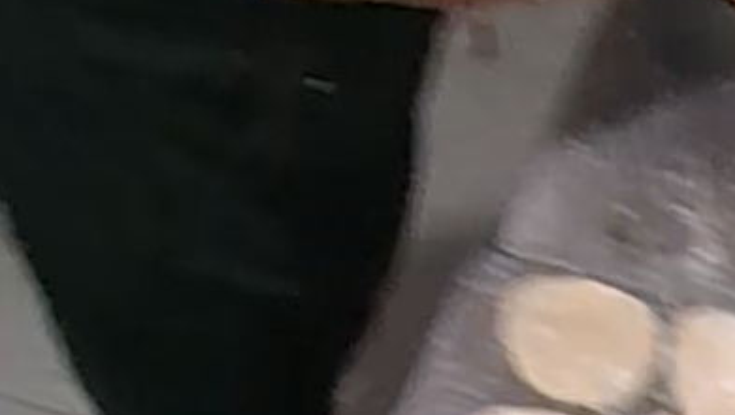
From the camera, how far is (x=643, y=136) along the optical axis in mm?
794

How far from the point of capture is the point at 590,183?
2.516 feet

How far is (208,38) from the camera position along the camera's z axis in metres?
0.758

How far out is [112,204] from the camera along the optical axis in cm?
89.1

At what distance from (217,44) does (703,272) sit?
0.286 m

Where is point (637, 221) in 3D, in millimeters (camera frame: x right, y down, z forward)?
(146, 8, 748)

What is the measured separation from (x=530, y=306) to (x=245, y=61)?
0.206 meters

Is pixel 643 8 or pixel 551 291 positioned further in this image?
pixel 643 8

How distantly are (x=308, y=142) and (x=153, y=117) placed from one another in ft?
0.297

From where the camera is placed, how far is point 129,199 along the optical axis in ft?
2.882

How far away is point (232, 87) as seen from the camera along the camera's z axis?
2.557 ft

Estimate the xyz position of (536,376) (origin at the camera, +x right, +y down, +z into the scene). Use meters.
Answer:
(0.082, 0.082, 0.670)

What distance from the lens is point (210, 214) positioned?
2.842 ft

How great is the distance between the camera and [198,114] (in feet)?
2.638

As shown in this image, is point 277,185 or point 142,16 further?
point 277,185

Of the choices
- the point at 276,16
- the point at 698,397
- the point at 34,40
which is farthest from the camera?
the point at 34,40

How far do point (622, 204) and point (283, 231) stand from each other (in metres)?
0.219

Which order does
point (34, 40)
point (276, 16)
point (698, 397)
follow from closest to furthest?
point (698, 397) → point (276, 16) → point (34, 40)

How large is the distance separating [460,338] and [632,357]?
85 mm

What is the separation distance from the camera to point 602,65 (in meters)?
0.848

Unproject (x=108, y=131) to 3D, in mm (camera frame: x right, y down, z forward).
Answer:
(-153, -45, 839)

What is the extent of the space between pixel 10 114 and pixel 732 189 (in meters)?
0.435

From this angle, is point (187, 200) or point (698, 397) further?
point (187, 200)
